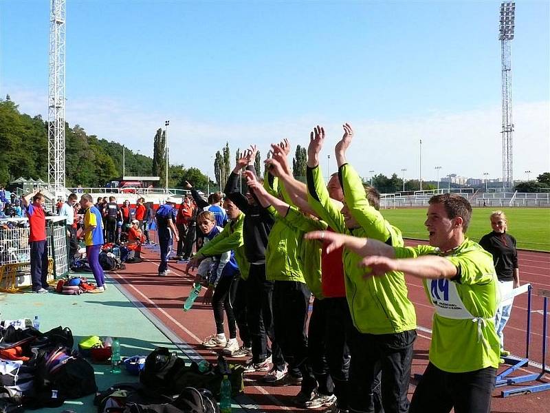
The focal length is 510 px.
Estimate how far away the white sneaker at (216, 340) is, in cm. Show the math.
Edges: (202, 342), (227, 342)
Physical size parallel to the image plane ≈ 32.6 cm
Size in pixels = 227 − 202 = 25 px
Depth = focal length × physical size ÷ size in pixels = 510 × 32.6 ÷ 25 = 665.0 cm
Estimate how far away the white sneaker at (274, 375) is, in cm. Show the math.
Edges: (263, 379), (287, 368)
Physical size parallel to the image plane ≈ 27.9 cm
Size in pixels = √((287 − 263)² + (379 − 368)²) = 26 px
Depth = focal length × physical size ÷ size in pixels = 510 × 27.9 ÷ 26 = 547.3 cm
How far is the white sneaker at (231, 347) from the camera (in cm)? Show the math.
Edges: (222, 349), (238, 348)
Physical size parallel to the image plane ≈ 20.3 cm
Size in pixels = √((238 − 222)² + (349 − 348)²) = 16 px
Depth = focal length × physical size ÷ size in pixels = 510 × 20.3 ÷ 16 = 647.1 cm
